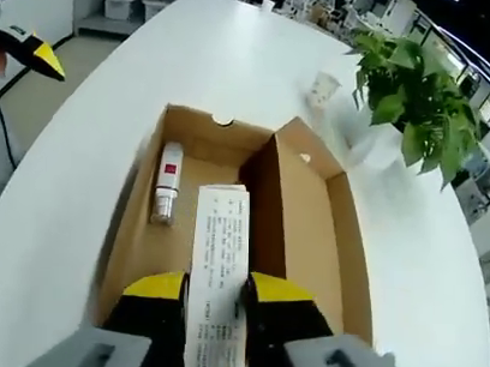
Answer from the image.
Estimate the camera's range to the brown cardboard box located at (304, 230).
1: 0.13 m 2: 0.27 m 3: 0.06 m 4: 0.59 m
2: 0.27 m
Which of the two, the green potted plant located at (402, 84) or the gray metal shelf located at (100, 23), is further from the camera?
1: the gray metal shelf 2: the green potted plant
1: the gray metal shelf
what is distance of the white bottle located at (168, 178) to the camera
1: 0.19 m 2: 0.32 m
2: 0.32 m
